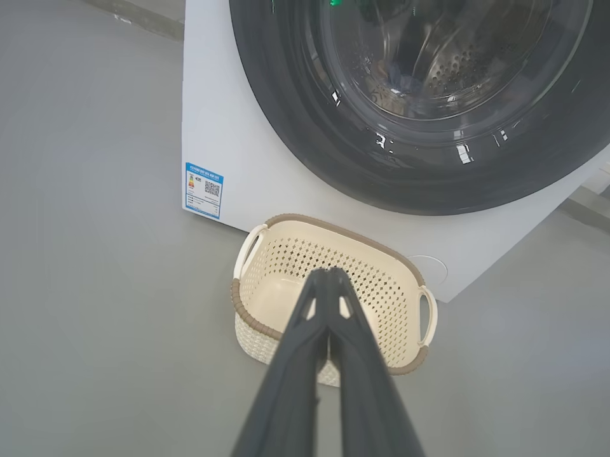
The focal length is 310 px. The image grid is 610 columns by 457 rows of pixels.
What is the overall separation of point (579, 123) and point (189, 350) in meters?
0.568

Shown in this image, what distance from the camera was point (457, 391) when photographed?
513 mm

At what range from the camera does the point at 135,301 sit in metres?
0.475

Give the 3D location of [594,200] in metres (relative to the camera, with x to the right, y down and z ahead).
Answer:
(1.265, -0.122, 1.209)

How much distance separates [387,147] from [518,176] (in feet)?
0.555

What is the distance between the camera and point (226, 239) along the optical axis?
1.965ft

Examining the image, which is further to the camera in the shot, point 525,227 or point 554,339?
point 554,339

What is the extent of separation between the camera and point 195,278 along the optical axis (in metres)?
0.529

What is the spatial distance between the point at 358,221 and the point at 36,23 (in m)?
0.987

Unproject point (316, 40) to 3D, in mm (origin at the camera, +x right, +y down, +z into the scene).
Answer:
(14, -224, 363)

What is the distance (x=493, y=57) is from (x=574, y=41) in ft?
0.261

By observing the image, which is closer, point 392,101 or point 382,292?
point 392,101

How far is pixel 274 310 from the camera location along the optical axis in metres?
0.534

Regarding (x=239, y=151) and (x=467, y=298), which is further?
(x=467, y=298)

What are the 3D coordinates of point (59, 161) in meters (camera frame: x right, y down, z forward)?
(-0.454, -0.125, 0.603)

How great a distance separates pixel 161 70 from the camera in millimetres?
866

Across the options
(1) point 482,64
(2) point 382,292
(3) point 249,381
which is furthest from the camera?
(2) point 382,292

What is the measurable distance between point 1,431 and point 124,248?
0.861 feet

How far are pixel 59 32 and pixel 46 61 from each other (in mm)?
136

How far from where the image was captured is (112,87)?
0.775 m

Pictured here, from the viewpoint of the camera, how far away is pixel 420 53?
14.04 inches

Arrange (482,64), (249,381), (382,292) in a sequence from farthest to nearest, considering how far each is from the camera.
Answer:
(382,292) → (249,381) → (482,64)

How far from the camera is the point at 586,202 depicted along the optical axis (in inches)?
46.36
